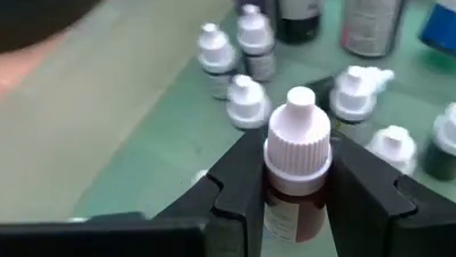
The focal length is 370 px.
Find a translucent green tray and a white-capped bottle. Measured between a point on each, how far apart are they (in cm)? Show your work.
Translucent green tray: pixel (94, 143), depth ≈ 20.7 cm
White-capped bottle: pixel (217, 52), depth ≈ 18.4 cm
Offset in the image plane ≈ 8.8 cm
Depth offset = 20.7 - 18.4 = 2.3 cm
Distance = sqrt(offset in the image plane^2 + depth offset^2) = sqrt(8.8^2 + 2.3^2) = 9.1 cm
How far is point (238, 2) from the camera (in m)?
0.243
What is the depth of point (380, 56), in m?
0.224
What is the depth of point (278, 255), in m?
0.160
